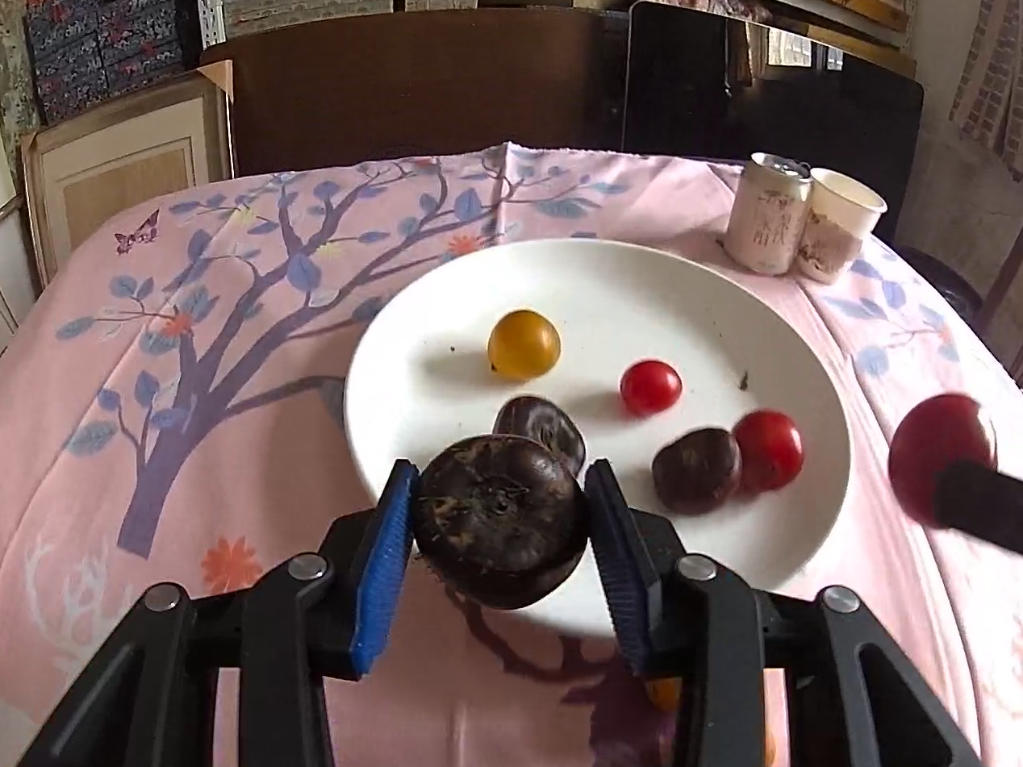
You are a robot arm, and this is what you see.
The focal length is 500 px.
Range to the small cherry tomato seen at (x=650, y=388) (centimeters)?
Around 23.5 centimeters
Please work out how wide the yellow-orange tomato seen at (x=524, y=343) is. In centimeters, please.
Around 3.8 centimeters
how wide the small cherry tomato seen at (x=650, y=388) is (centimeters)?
Around 3.2 centimeters
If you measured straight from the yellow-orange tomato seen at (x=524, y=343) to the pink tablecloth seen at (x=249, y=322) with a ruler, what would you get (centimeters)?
Around 18.9 centimeters
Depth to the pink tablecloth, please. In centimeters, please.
Around 30.3 centimeters
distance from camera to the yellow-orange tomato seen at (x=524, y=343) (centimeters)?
Around 24.7 centimeters
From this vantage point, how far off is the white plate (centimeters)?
Around 26.2 centimeters
